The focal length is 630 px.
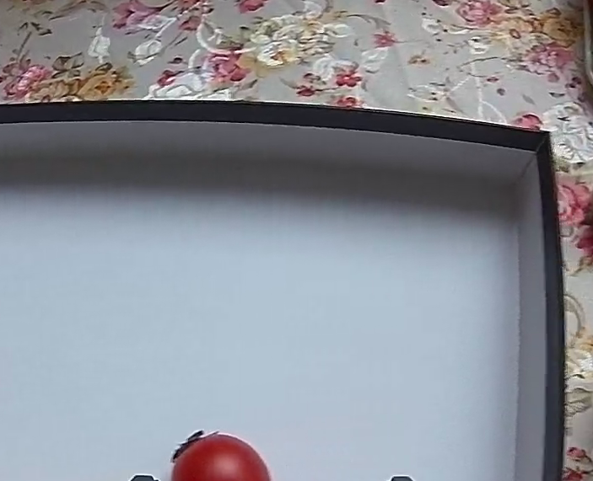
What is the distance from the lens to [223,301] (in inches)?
9.50

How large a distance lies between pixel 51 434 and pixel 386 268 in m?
0.146

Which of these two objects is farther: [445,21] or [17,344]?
[445,21]

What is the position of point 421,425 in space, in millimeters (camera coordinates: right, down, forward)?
(46, 67, 219)

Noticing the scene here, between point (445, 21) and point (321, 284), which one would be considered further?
point (445, 21)

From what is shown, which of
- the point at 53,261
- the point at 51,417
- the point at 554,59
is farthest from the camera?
the point at 554,59

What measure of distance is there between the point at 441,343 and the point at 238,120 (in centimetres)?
11.5

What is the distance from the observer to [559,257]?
0.205 m

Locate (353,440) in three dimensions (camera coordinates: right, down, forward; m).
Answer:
(0.021, 0.072, 0.218)

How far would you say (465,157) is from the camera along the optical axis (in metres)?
0.241

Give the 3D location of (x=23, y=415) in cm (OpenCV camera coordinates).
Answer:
(-10.9, 6.7, 22.5)

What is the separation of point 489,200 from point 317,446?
12.2cm

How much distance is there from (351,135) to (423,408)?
0.348ft

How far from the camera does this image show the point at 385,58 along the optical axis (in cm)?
29.6

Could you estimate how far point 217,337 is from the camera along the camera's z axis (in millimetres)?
236

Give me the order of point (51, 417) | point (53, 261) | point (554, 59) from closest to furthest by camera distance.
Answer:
point (51, 417) < point (53, 261) < point (554, 59)

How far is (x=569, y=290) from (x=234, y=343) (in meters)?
0.138

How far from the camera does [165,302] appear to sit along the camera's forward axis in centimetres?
24.2

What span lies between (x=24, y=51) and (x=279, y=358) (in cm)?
22.6

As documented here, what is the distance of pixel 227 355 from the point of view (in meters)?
0.233

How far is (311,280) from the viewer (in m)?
0.244

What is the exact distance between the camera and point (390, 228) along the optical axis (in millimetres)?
251
